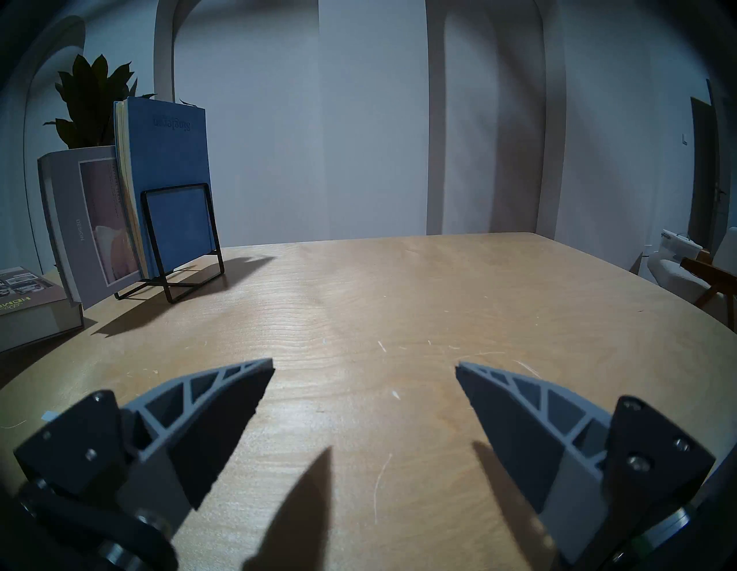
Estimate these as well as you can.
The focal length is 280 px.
Depth estimate for the spot at pixel (594, 312), please. Use millimetres. A rough figure will do. Tell me briefly.
Answer:
Maybe 277 mm.
Say the depth of the thin blue book. Use millimetres. A rough figure will do. Tell me briefly.
Answer:
About 322 mm from the camera.
